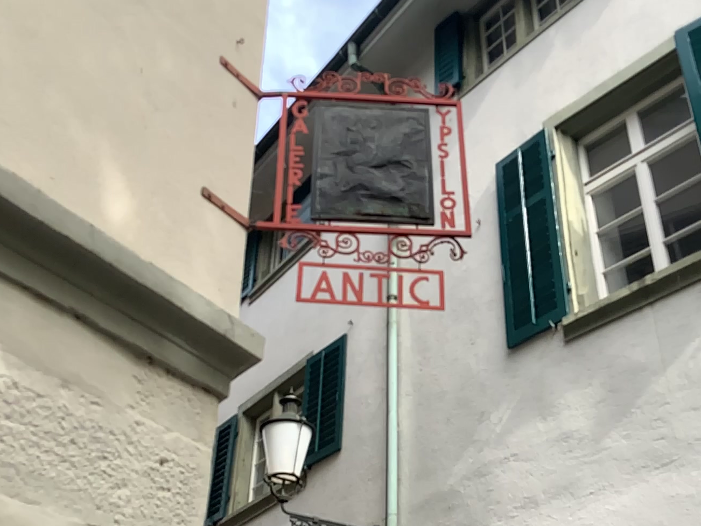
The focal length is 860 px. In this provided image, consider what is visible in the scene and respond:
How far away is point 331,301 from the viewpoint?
8.41ft

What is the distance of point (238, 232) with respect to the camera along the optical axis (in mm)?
2644

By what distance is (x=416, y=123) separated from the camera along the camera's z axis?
2900 mm

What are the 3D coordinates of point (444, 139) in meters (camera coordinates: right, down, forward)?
(0.32, -0.41, 2.87)

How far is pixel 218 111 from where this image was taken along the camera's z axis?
2.78 m

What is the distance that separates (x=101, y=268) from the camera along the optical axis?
205 centimetres

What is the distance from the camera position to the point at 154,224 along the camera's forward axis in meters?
2.32

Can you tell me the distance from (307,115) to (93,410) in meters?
1.36

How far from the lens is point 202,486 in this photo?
85.6 inches

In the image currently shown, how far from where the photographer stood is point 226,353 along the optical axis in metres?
2.35

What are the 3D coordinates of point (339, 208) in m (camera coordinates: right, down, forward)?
(-0.03, -0.17, 2.72)

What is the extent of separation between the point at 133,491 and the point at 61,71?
3.50 ft

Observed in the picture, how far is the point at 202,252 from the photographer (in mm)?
2461

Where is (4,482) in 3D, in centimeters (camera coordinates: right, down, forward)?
(-68, 43, 172)
